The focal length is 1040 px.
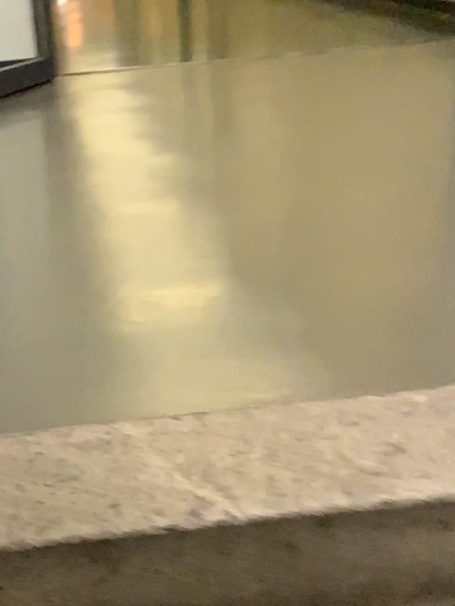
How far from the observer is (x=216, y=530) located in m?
1.17

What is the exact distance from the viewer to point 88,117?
3.66 meters

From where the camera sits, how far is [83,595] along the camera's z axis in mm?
1150

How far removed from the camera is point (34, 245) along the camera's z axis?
227cm

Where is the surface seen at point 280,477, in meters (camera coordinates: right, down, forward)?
(0.07, 0.21, 1.27)

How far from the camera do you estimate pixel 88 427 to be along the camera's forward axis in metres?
1.43

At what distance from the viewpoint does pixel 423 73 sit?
164 inches

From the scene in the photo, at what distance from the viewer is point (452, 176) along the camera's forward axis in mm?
2583

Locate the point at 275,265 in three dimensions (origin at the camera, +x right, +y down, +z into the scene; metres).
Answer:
(0.09, -0.07, 2.03)

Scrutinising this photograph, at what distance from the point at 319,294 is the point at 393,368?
341mm

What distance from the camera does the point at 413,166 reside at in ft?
8.88

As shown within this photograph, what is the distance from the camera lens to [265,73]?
174 inches

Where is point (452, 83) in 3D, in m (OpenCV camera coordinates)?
(0.79, -0.77, 3.87)
